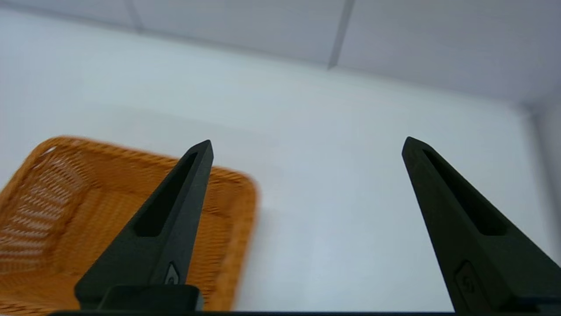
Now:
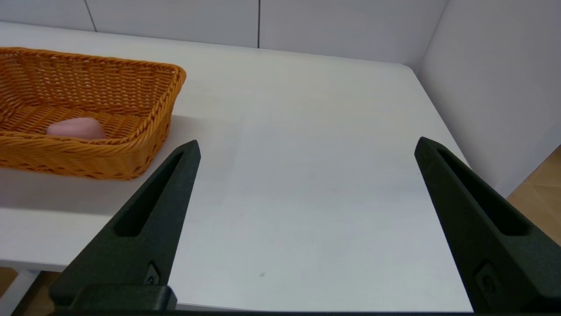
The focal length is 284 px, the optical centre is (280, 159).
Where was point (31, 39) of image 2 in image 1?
[74, 53]
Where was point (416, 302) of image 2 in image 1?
out of view
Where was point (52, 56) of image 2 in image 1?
[111, 154]
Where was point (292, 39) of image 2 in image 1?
[365, 73]
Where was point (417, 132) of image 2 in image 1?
hidden
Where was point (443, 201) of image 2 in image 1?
on the gripper
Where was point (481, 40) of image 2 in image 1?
out of view
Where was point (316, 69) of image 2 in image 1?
[389, 124]
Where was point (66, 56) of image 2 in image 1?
[125, 157]
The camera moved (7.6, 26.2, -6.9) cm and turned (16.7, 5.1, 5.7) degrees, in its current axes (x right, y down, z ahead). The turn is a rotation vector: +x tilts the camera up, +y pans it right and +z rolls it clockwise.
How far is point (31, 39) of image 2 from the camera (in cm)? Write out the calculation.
Same point in image 1: (74, 53)
Lens distortion: small
With the camera's turn undone = (74, 53) rotated by (-16.7, -5.1, -5.7) degrees = (40, 158)
Disparity in y = 158 - 39 = 119 px
Pixels from centre = 158 - 159 = -1 px
Depth = (focal length * move down - pixels from centre * move ahead) / disparity = (284 * 26.2 - (-1) * (-6.9)) / 119 = (7440.8 - 6.9) / 119 = 7433.9 / 119 = 62.5 cm
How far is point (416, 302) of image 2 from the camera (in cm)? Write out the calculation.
Same point in image 1: out of view, so can't triangulate
Depth by eye: about 25.1 cm
